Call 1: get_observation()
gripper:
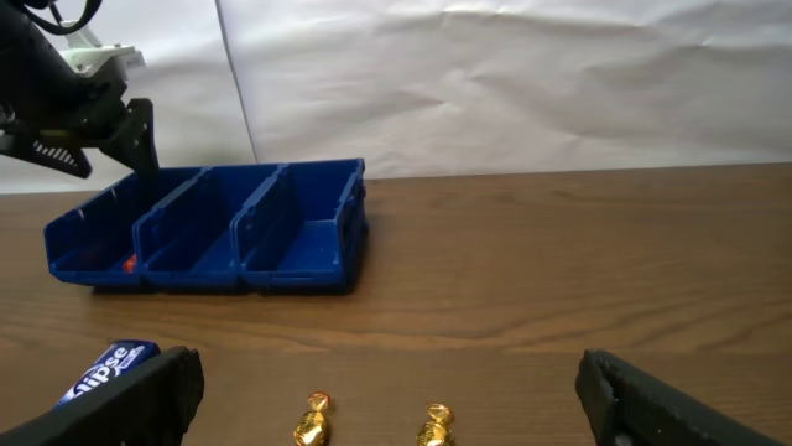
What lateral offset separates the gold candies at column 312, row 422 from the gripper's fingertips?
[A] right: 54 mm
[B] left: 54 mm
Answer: B
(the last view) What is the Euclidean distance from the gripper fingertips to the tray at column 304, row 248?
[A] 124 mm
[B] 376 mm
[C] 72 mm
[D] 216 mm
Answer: B
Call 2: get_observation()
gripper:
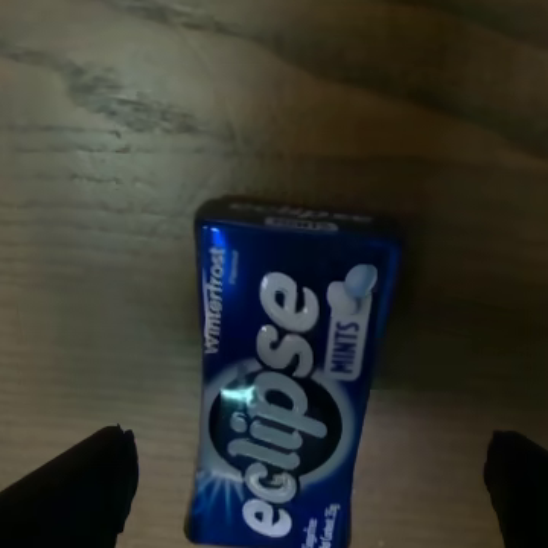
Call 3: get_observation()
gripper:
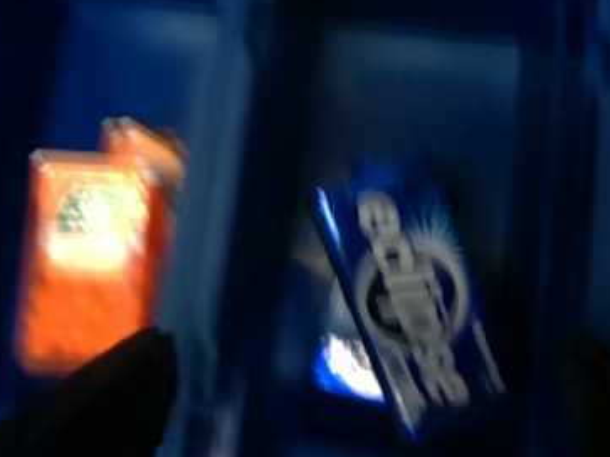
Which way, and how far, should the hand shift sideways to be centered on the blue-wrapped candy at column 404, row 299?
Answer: Right: 7 mm.
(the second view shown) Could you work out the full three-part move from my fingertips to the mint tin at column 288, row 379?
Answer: Left: 6 mm; up: 11 mm; forward: 2 mm.
